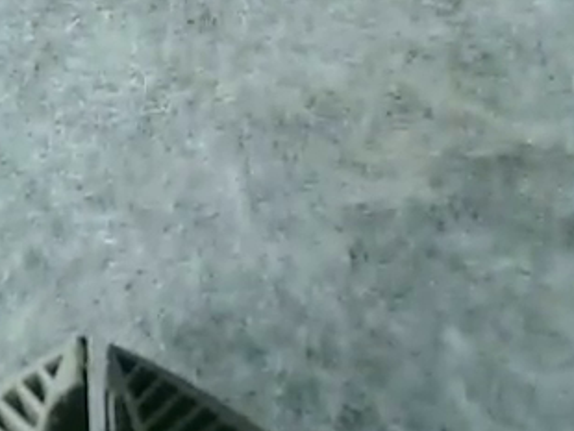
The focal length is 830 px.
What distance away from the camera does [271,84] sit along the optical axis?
0.171 metres

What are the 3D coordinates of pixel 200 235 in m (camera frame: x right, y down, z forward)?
(-0.017, 0.004, 0.161)

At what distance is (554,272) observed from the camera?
162 millimetres

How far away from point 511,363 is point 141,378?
0.073 m

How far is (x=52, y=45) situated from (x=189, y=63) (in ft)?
0.096

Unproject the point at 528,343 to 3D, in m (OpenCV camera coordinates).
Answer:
(0.043, 0.023, 0.158)

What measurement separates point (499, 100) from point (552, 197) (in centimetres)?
2.2

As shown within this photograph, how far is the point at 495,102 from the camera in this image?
0.565ft

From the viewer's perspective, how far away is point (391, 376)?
0.507ft

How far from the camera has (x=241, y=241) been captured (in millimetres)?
161

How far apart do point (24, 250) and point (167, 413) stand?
0.066m

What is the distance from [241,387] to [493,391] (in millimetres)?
45

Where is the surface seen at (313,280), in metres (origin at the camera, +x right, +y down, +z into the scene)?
(0.005, 0.012, 0.159)

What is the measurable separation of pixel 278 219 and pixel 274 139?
0.017m

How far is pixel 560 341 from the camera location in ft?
0.519

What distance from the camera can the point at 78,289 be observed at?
0.512 ft

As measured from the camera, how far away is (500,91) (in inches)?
6.81

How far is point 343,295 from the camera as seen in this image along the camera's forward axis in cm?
15.9
